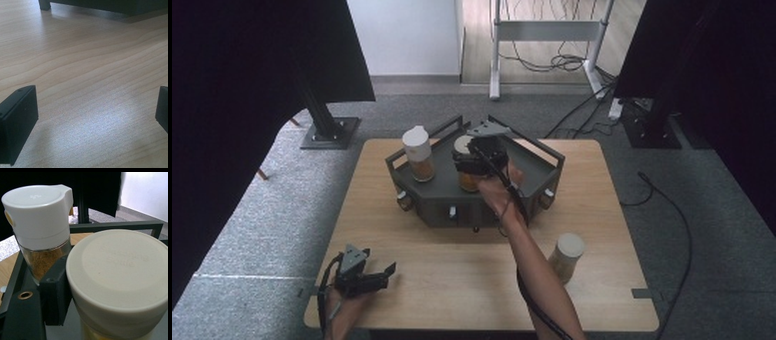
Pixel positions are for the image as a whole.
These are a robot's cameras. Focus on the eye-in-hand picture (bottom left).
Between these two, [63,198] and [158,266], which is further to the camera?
[63,198]

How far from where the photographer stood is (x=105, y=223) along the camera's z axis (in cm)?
25.6

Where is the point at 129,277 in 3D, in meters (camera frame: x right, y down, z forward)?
(0.019, 0.009, 0.063)

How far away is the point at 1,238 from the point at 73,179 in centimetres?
68.5

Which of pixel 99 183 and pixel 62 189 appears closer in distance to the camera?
pixel 62 189

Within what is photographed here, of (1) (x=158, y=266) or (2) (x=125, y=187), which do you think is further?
(2) (x=125, y=187)

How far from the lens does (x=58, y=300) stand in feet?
0.23

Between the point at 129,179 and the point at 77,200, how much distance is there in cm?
80.8

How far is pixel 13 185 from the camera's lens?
973 mm

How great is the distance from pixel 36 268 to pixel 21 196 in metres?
0.08

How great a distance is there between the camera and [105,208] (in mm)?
1476

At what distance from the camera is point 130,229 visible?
25.1cm

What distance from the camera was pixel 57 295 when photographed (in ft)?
0.23

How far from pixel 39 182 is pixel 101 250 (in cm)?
114.4

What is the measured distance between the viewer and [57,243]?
0.537 ft

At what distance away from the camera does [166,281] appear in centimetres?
6.1

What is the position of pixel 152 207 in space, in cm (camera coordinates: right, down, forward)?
(79.7, -57.1, 168.7)
